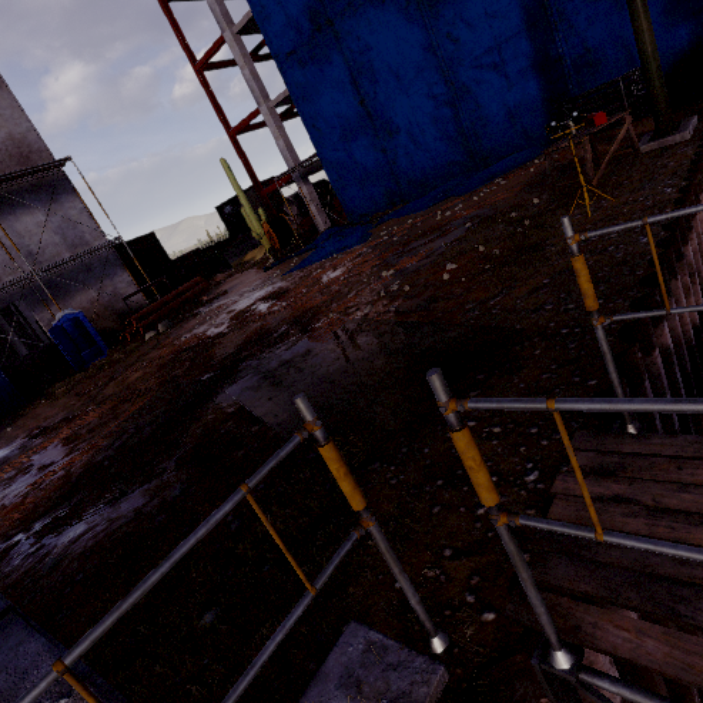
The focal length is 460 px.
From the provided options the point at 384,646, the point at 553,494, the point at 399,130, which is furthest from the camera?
the point at 399,130

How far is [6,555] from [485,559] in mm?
5831

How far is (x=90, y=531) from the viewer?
5.13m

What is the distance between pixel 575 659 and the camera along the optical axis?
1879mm

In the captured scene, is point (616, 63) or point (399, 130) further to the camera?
point (399, 130)

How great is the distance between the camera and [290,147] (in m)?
26.5

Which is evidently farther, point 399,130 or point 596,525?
point 399,130

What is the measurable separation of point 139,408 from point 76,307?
52.3 feet

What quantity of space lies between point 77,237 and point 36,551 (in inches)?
830

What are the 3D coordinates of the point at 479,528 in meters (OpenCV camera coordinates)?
(0.77, 1.05, 2.74)

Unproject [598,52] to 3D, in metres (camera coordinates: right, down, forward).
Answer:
(7.90, -9.60, 13.94)

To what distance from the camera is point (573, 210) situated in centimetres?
776

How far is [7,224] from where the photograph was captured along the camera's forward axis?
20.5 meters

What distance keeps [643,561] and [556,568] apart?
15.0 inches

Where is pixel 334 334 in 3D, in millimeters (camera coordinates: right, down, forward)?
(-266, -302, 7482)

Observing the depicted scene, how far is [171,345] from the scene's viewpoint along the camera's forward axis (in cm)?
1489

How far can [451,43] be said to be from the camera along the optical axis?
645 inches

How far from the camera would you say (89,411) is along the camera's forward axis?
11799mm

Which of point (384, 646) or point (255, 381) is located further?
point (255, 381)

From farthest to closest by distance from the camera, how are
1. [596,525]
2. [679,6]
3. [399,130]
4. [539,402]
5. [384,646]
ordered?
[399,130]
[679,6]
[384,646]
[596,525]
[539,402]

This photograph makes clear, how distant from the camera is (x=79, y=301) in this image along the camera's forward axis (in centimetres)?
2226

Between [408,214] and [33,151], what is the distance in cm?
1790

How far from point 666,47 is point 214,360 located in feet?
51.7
